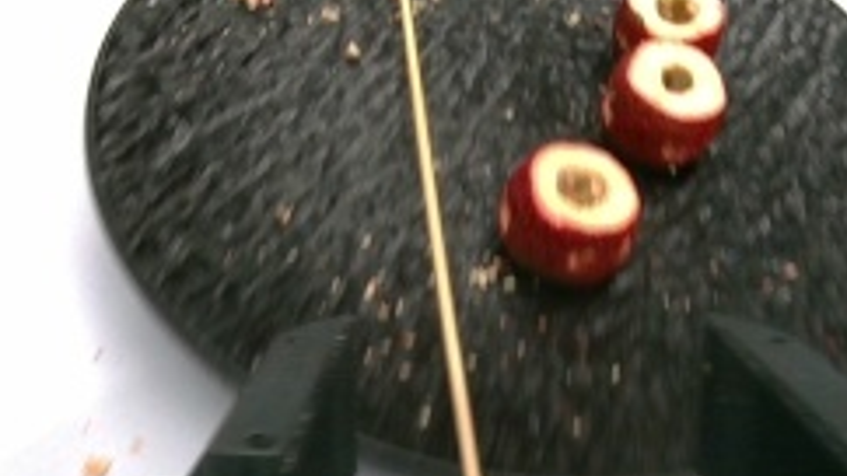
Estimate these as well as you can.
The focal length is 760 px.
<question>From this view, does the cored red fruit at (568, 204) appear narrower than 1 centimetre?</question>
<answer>nope</answer>
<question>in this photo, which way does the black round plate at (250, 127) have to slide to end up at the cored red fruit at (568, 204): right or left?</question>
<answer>right</answer>
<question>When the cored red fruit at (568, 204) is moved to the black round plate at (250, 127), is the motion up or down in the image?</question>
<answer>up</answer>
